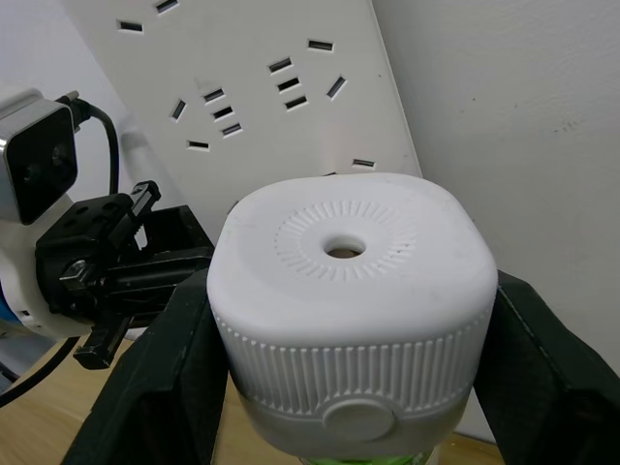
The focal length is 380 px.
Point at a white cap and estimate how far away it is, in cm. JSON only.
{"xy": [354, 351], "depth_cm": 6.1}
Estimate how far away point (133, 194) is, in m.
0.183
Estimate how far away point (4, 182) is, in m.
0.125
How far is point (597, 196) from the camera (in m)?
0.150
